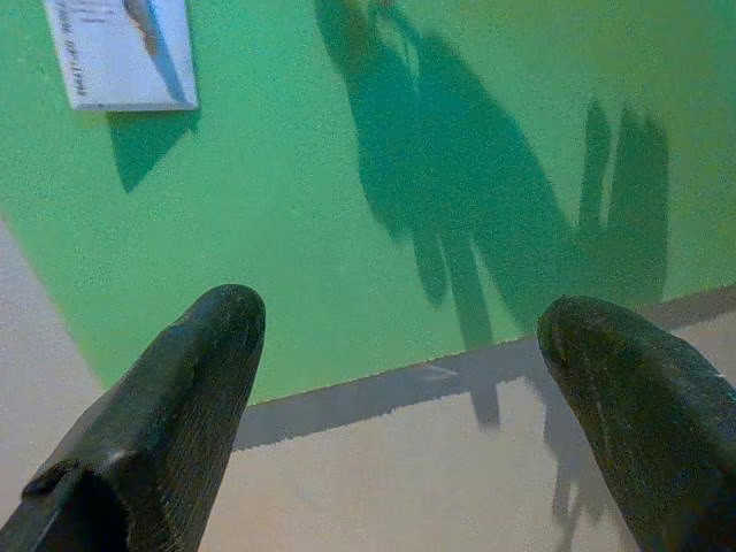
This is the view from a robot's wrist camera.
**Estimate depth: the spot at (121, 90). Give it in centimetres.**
20 centimetres

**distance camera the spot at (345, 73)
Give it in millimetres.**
223 millimetres

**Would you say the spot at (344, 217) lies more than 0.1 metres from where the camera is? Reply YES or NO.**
YES

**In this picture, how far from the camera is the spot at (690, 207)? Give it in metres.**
0.31 metres

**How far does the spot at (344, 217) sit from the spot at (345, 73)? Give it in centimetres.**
7 centimetres

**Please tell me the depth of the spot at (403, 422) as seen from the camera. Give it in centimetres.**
37 centimetres

